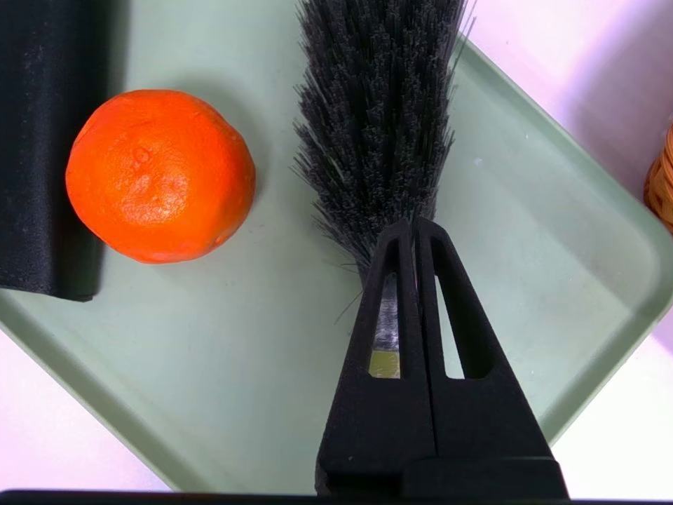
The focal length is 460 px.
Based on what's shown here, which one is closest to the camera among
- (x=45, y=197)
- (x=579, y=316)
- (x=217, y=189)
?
(x=217, y=189)

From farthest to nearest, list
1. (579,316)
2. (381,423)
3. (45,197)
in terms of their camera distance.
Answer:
(579,316) → (45,197) → (381,423)

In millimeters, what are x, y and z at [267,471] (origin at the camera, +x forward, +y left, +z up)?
(234, 35, -112)

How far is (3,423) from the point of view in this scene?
24.2 cm

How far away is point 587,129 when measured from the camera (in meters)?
0.24

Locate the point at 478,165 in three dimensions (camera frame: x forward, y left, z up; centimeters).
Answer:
(24.1, -7.7, 4.7)

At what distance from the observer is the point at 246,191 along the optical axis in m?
0.20

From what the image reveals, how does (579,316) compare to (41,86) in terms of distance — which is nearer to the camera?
(41,86)

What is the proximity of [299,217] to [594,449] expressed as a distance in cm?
20.1

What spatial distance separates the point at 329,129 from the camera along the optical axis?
0.558 ft

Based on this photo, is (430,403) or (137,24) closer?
(430,403)

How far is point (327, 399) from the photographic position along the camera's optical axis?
23.6cm

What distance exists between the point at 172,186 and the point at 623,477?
10.45 inches

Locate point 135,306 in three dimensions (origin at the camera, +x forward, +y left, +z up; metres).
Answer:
(0.242, 0.103, -0.028)

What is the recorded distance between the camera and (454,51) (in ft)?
0.81

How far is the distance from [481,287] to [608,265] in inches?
2.84

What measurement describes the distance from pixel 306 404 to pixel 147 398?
81mm

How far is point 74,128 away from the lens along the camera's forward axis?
214 mm

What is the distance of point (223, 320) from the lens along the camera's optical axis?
240 mm

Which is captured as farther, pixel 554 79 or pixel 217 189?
pixel 554 79

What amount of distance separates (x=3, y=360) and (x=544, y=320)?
0.28 meters

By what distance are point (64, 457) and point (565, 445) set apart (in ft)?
0.86

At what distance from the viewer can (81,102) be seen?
217 millimetres
